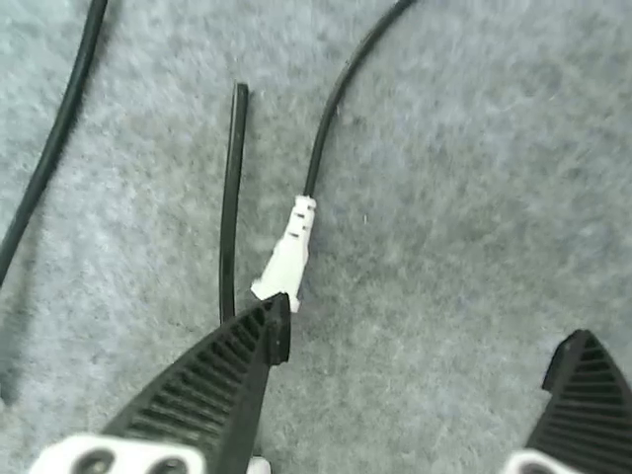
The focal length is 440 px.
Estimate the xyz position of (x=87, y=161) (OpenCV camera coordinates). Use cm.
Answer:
(-8.9, -2.8, 16.7)

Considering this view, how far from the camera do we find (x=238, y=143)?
0.531ft

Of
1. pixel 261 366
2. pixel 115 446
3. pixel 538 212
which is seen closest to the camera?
pixel 115 446

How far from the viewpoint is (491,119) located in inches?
6.22

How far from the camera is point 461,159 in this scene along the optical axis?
0.160 metres

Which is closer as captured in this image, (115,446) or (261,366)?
(115,446)

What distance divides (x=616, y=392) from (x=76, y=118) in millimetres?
184

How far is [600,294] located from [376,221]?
84mm

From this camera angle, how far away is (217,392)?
3.57 inches

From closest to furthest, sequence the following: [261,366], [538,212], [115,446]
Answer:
[115,446] → [261,366] → [538,212]

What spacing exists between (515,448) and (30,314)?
190 mm

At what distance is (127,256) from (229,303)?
0.043 m

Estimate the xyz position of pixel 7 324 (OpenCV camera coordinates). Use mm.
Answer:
(-124, 34, 173)

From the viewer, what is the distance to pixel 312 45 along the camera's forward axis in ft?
0.524

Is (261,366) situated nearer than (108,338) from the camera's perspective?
Yes

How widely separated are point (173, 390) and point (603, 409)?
0.082m

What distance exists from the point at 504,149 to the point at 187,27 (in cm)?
12.2

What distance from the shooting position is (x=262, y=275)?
0.163m

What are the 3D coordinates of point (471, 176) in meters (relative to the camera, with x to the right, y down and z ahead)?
(0.052, -0.022, 0.160)

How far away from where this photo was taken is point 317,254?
0.541 feet

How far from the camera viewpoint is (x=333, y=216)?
6.44 inches

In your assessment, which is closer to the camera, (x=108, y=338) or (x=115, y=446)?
(x=115, y=446)

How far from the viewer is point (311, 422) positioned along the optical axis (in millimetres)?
169
